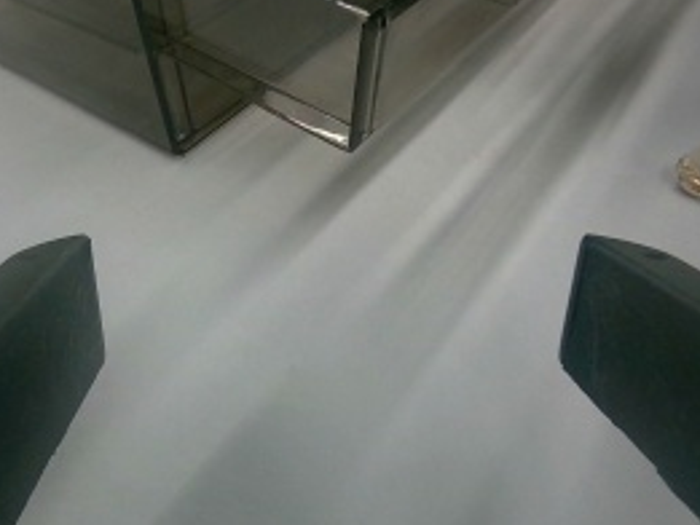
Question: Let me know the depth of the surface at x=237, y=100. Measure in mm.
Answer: 187 mm

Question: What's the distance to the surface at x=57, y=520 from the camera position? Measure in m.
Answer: 0.107 m

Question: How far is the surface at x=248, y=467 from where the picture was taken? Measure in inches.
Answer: 4.6 in

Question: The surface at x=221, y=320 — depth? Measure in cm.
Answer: 14.0 cm

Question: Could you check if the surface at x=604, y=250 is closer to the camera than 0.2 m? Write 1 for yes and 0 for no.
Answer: 1

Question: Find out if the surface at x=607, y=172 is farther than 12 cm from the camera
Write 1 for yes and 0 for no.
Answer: 1

